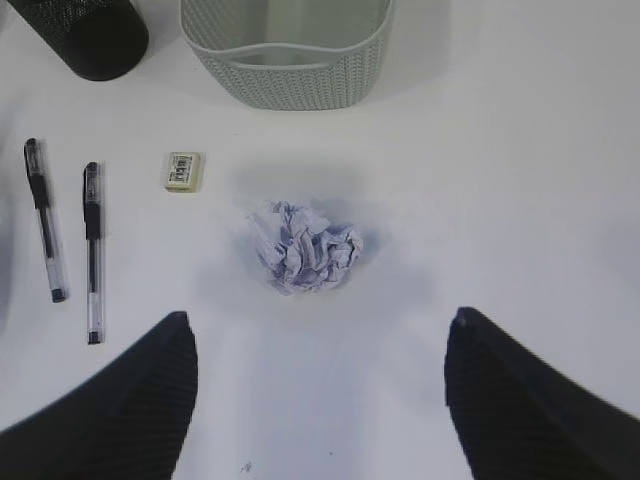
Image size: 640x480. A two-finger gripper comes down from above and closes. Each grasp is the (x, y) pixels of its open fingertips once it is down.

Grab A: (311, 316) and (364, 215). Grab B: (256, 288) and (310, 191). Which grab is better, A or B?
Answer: B

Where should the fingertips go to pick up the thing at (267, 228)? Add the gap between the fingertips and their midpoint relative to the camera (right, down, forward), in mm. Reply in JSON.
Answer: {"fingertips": [[264, 294], [305, 195]], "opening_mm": 76, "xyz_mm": [-25, 16, 343]}

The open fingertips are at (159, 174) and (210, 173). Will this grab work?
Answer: Yes

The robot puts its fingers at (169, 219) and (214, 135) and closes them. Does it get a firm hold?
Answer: No

